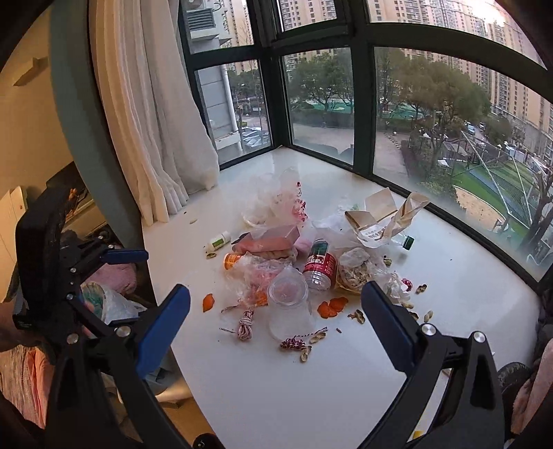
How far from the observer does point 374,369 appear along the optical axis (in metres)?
0.28

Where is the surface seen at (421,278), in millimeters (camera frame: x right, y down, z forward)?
(336, 113, 390)

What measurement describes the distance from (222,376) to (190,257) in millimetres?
338

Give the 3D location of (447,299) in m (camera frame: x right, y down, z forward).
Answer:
(0.380, 0.156, 0.332)

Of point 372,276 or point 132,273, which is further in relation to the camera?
point 132,273

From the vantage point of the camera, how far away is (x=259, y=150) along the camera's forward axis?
40.72 inches

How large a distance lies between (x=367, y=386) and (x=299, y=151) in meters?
0.98

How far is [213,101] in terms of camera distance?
30.73 inches

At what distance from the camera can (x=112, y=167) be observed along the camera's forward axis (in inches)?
23.23

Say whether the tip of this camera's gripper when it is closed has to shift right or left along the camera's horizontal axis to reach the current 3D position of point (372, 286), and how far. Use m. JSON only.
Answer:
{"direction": "right", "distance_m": 0.051}

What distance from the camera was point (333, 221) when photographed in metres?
0.48

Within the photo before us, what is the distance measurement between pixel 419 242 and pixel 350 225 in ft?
0.83

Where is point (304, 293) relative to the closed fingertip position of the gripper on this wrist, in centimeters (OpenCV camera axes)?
(4.2, 5.7, 16.5)

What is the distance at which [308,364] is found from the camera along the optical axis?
31.0 centimetres

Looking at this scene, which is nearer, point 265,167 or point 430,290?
point 430,290

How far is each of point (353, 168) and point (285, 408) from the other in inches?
31.05

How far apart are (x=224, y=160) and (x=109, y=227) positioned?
658mm

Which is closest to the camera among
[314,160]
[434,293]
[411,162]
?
[434,293]

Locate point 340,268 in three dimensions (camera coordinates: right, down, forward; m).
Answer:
(0.124, 0.075, 0.382)

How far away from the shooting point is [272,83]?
0.84 metres

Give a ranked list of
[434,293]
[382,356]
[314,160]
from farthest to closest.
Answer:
[314,160], [434,293], [382,356]

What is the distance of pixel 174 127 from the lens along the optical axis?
607mm

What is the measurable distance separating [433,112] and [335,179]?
17.30 inches

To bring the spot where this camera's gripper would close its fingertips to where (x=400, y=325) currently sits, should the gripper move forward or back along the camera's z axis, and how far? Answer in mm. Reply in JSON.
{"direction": "back", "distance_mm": 56}

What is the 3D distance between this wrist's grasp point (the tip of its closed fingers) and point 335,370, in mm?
282

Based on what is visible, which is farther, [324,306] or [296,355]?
[324,306]

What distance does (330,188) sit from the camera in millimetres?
709
